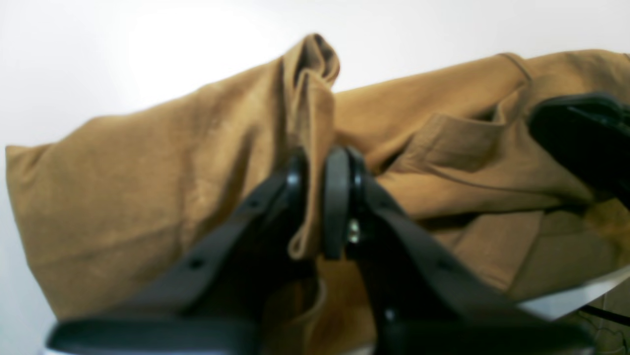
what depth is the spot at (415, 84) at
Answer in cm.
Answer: 15.9 centimetres or so.
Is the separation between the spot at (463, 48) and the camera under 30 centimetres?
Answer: Yes.
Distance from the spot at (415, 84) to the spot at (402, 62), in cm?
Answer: It's about 3.4 centimetres.
